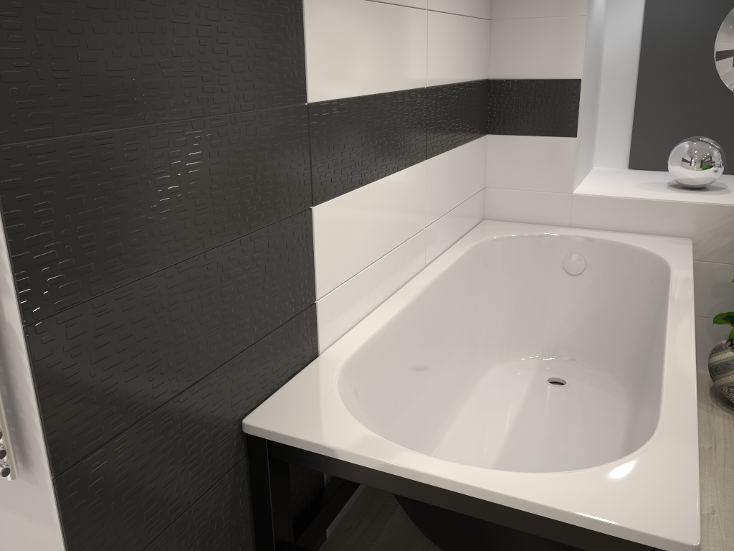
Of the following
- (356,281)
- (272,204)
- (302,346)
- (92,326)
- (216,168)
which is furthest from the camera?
(356,281)

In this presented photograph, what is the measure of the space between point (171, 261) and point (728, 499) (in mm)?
2118

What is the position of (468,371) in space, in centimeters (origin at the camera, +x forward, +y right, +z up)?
(291, 46, -53)

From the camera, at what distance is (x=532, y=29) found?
3.07 meters

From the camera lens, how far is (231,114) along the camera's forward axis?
141cm

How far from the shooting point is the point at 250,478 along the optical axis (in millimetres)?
1605

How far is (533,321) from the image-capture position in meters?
3.22

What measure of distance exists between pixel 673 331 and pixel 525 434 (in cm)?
83

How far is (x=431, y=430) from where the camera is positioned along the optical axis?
249 cm

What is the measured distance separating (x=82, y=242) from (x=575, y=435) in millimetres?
2141

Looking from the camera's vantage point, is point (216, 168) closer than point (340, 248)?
Yes

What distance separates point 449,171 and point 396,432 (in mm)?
1192

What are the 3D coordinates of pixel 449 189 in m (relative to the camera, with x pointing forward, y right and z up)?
(2.85, 0.37, 0.29)

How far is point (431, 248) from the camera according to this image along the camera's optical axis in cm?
272

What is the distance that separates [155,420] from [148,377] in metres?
0.10

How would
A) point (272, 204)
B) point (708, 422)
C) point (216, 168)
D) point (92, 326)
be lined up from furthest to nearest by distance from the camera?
1. point (708, 422)
2. point (272, 204)
3. point (216, 168)
4. point (92, 326)

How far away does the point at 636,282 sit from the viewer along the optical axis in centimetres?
290

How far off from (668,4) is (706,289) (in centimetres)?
160

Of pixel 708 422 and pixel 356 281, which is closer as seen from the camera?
pixel 356 281

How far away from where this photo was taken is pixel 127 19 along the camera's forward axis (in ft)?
3.65

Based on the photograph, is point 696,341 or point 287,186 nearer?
point 287,186

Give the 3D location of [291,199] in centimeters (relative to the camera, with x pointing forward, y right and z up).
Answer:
(166, -20, 15)

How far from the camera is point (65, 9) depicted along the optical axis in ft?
3.28
